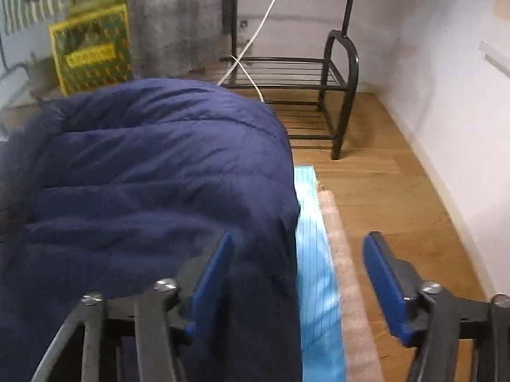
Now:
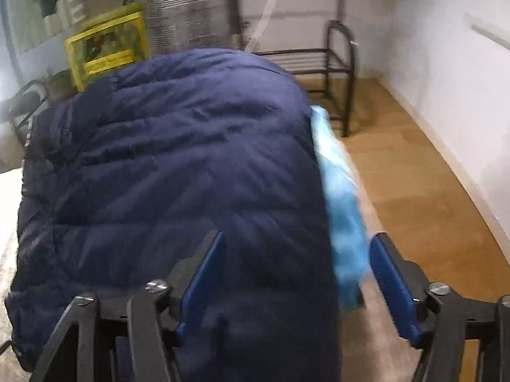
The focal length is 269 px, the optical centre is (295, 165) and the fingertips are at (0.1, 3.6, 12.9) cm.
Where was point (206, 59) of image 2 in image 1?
[169, 99]
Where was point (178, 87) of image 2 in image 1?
[130, 140]
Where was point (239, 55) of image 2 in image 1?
[212, 95]
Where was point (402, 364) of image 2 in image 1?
out of view
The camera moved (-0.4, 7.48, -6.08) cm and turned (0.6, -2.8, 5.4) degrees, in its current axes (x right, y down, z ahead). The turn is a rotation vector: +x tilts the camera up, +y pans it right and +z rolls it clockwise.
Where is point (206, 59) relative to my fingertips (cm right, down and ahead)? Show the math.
Match in image 1: (169, 99)
Lens distortion: too large to triangulate
Depth by eye ≈ 30.1 cm
Right of the camera ≈ -10.9 cm
Down from the camera ≈ -13.1 cm
From the fingertips = (right, down, depth) - fingertips = (-10.9, -13.1, 30.1) - (0.1, 3.6, 12.9) = (-11.0, -16.7, 17.2) cm
Between the fingers? no
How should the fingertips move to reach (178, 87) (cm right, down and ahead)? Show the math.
Match in image 1: (130, 140)
Lens distortion: too large to triangulate
Depth by eye ≈ 27.4 cm
Right of the camera ≈ -13.2 cm
Down from the camera ≈ -8.8 cm
From the fingertips = (right, down, depth) - fingertips = (-13.2, -8.8, 27.4) - (0.1, 3.6, 12.9) = (-13.3, -12.4, 14.5) cm
Between the fingers? no
